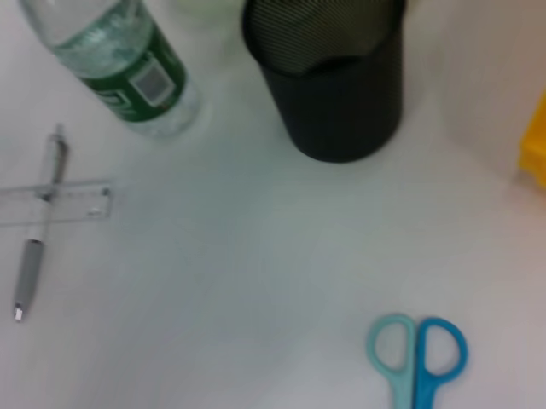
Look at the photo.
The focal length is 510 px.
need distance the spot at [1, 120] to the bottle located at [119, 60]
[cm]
Roughly 18.2 centimetres in a straight line.
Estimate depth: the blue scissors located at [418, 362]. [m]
Around 0.281 metres.
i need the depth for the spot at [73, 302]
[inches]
Around 13.6 inches.
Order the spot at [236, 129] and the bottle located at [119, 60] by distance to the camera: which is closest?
The bottle located at [119, 60] is closer.
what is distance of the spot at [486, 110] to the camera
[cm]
It's about 32.5 centimetres away.
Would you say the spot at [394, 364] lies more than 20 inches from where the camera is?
Nope
